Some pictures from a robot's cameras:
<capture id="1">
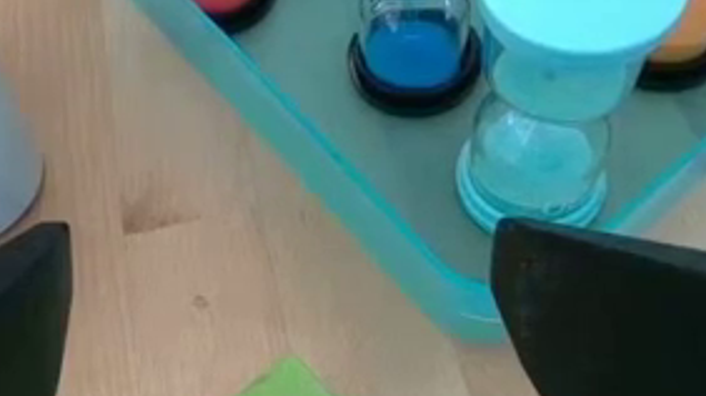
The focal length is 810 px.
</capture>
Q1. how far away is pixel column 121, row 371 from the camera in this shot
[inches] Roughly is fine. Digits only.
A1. 10

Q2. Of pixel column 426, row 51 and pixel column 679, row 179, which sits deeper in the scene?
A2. pixel column 426, row 51

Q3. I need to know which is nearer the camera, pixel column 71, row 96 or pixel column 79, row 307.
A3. pixel column 79, row 307

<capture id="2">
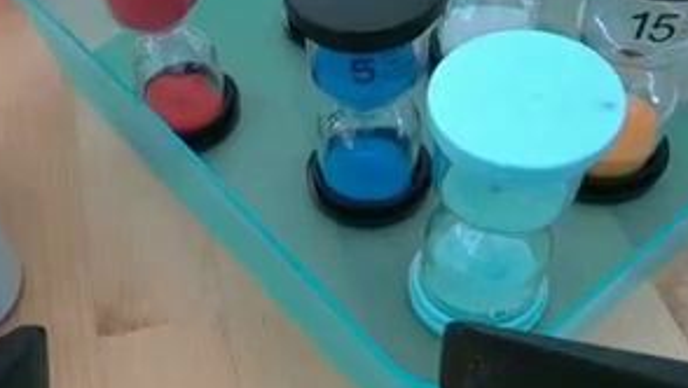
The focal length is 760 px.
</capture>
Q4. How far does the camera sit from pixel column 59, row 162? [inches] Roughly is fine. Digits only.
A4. 12

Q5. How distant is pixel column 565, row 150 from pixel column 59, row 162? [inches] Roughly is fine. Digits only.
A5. 8

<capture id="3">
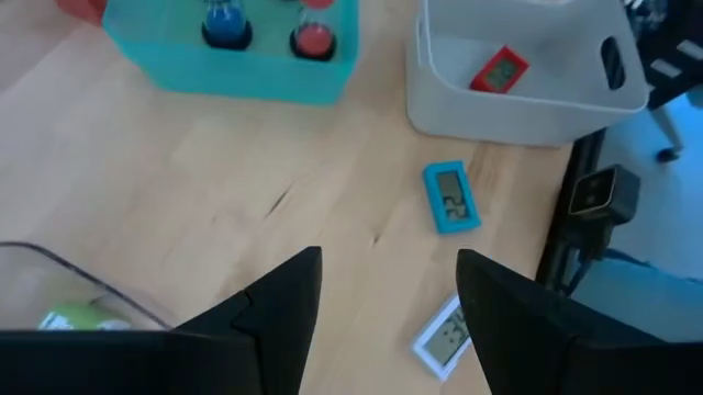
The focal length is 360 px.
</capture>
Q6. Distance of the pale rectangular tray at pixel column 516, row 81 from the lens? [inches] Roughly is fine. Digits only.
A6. 15

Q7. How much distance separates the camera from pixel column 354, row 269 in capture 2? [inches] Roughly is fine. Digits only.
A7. 11

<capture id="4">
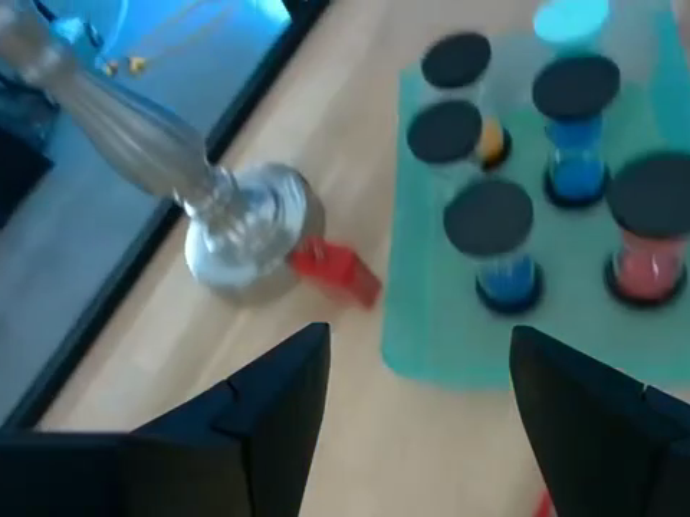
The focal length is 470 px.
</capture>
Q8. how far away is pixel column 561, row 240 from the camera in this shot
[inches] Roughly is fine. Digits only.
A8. 12

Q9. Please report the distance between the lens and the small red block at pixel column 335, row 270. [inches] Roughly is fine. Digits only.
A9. 13

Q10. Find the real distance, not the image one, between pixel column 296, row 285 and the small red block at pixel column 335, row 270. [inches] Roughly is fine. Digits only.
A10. 3

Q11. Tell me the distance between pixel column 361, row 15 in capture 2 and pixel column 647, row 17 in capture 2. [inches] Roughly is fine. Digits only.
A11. 3

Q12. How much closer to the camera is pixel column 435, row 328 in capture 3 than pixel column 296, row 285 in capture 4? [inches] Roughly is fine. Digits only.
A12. 5

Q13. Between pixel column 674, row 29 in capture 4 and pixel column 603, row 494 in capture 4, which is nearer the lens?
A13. pixel column 603, row 494 in capture 4

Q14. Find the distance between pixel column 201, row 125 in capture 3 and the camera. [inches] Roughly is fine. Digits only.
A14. 12

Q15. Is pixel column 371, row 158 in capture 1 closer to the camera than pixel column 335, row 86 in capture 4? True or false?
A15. True.

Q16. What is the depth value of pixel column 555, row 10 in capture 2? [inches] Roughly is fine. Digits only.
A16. 13

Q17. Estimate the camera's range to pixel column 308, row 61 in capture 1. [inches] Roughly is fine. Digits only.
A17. 12

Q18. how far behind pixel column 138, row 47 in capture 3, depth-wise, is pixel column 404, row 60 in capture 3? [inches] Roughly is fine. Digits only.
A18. 5

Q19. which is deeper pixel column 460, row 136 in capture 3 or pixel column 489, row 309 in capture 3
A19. pixel column 460, row 136 in capture 3

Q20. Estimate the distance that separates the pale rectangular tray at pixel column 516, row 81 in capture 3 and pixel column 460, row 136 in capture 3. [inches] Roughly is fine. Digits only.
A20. 4

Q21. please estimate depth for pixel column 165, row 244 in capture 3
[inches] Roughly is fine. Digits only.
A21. 11

